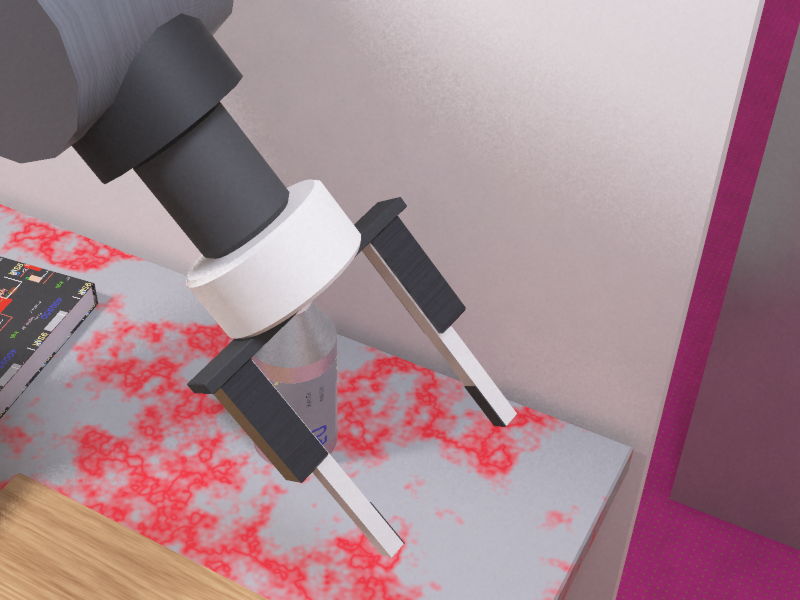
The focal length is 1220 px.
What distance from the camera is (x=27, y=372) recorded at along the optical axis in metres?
0.951

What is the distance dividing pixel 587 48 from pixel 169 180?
0.337 m

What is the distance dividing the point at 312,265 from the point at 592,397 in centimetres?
45.9

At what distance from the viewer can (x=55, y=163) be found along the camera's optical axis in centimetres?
106.8

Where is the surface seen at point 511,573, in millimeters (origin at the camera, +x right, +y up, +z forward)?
(76, -187, 835)

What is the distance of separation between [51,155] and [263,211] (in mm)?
90

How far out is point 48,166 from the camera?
3.527ft

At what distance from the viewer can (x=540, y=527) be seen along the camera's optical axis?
865 millimetres

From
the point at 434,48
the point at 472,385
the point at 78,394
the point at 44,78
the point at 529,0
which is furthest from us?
the point at 78,394

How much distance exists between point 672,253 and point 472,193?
147mm

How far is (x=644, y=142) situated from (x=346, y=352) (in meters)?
0.329

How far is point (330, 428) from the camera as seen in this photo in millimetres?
892

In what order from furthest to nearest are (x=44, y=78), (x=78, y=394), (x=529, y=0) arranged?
1. (x=78, y=394)
2. (x=529, y=0)
3. (x=44, y=78)

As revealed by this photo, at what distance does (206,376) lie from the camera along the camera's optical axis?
52.5 centimetres

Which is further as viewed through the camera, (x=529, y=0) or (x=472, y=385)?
(x=529, y=0)

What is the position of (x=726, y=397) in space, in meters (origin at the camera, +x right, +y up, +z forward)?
(0.457, -0.136, 1.709)

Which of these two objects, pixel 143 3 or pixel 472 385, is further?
pixel 472 385

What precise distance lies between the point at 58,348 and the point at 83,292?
0.051 metres

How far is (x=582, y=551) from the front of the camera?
85.7 centimetres

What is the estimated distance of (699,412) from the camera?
1.750 m

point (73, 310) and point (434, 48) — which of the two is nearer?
point (434, 48)

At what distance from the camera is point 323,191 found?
1.749ft

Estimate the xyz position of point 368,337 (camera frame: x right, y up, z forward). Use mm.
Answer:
(-26, -31, 1008)
